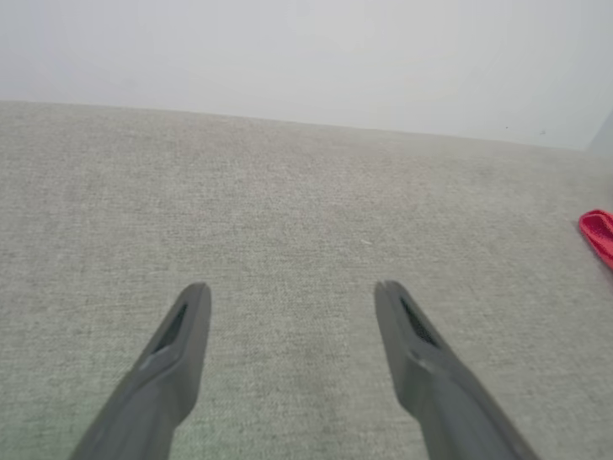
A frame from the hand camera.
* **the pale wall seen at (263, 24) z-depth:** 16.1 inches.
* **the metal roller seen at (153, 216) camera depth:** Metal roller not visible.
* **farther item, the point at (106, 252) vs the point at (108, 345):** The point at (106, 252).
